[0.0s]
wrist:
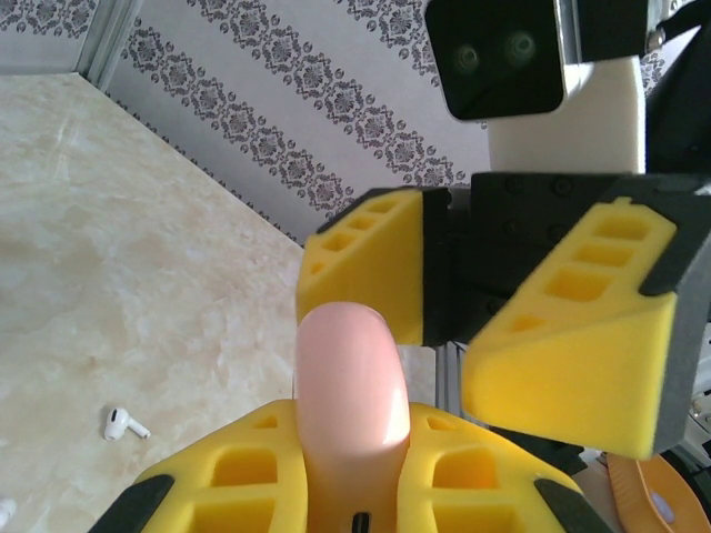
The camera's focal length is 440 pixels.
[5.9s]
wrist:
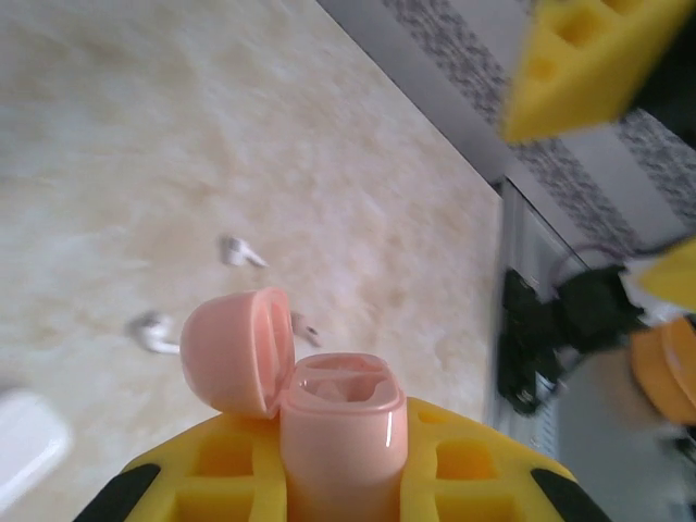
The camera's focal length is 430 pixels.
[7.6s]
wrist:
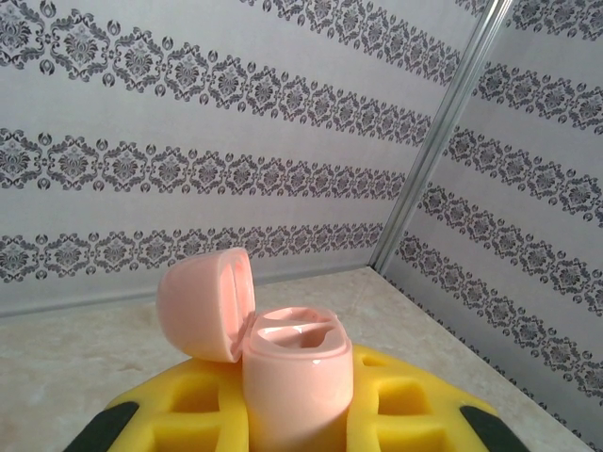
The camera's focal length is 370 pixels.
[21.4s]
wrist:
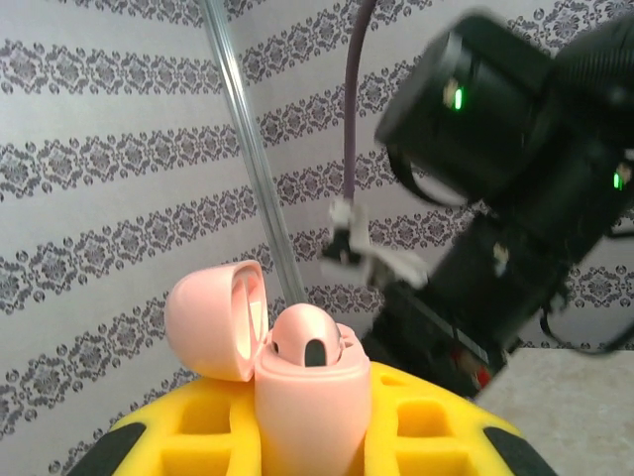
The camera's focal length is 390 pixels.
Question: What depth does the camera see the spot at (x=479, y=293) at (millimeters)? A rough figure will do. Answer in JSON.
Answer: {"estimate_mm": 194}

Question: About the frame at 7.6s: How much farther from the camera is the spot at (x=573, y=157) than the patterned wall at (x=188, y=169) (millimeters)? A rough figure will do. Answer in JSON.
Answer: {"estimate_mm": 101}

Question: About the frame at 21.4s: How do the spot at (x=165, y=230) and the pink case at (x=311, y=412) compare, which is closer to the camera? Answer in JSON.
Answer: {"estimate": "pink case at (x=311, y=412)"}

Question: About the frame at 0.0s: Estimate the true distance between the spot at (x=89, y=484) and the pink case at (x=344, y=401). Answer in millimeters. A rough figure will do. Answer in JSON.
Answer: {"estimate_mm": 300}

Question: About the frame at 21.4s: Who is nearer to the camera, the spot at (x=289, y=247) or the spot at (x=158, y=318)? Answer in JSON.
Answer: {"estimate": "spot at (x=158, y=318)"}

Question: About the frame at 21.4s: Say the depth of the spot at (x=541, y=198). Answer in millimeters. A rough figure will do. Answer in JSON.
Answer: {"estimate_mm": 182}

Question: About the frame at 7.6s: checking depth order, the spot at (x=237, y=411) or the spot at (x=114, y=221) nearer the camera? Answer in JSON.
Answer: {"estimate": "spot at (x=237, y=411)"}

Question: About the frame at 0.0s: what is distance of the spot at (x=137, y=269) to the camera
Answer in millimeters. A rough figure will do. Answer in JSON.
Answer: {"estimate_mm": 447}

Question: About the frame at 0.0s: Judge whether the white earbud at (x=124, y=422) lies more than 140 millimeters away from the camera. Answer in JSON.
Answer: {"estimate": true}

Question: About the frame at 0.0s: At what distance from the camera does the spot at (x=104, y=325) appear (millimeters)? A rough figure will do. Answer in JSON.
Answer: {"estimate_mm": 377}

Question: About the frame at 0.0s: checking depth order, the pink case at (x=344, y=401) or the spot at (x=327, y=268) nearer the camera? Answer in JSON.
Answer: {"estimate": "pink case at (x=344, y=401)"}

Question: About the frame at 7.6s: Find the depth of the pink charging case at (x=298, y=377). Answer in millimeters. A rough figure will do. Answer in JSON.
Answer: {"estimate_mm": 59}

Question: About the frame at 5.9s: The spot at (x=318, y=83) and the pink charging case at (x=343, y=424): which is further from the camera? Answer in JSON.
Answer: {"estimate": "spot at (x=318, y=83)"}

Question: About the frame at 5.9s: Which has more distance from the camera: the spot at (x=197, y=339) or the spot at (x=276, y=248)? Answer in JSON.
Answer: {"estimate": "spot at (x=276, y=248)"}

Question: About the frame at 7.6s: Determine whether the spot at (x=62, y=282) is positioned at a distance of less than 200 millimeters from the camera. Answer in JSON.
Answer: {"estimate": false}

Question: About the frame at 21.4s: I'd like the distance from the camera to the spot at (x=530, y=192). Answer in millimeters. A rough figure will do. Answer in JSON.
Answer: {"estimate_mm": 185}

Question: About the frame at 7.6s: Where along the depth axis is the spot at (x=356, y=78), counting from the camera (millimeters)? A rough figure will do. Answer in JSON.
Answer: {"estimate_mm": 633}

